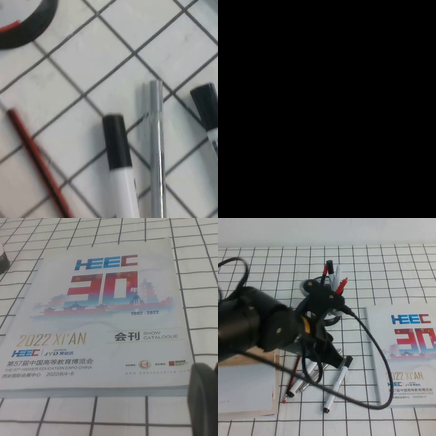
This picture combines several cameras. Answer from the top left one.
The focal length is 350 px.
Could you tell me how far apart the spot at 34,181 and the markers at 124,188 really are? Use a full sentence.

The straight-line distance between the spot at 34,181 and the markers at 124,188 is 62 mm.

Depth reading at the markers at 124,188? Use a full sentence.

The distance between the lens and the markers at 124,188 is 219 mm.

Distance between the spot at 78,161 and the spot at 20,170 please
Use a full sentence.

The distance separating the spot at 78,161 and the spot at 20,170 is roughly 39 mm.

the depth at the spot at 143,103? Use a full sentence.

In this image, the depth of the spot at 143,103 is roughly 243 mm.

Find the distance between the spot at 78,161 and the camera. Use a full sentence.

The distance from the camera to the spot at 78,161 comes out to 238 mm.

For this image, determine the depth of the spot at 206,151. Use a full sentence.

From the viewpoint of this photo, the spot at 206,151 is 235 mm away.

